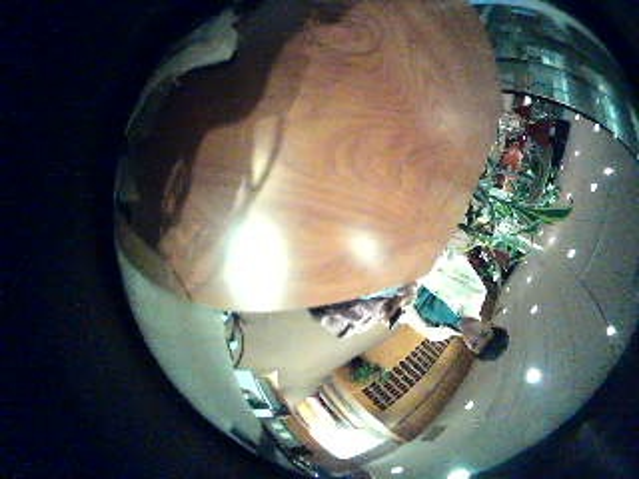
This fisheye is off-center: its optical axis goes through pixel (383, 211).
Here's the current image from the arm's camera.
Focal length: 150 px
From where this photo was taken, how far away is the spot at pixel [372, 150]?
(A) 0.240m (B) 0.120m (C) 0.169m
(B)
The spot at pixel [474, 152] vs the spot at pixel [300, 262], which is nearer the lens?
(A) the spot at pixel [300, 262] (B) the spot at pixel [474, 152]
(A)
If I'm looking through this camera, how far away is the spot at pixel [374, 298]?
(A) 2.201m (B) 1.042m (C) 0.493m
(C)
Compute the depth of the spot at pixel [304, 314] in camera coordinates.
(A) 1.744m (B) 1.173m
(B)
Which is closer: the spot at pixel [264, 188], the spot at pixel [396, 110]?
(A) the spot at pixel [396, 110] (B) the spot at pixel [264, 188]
(B)
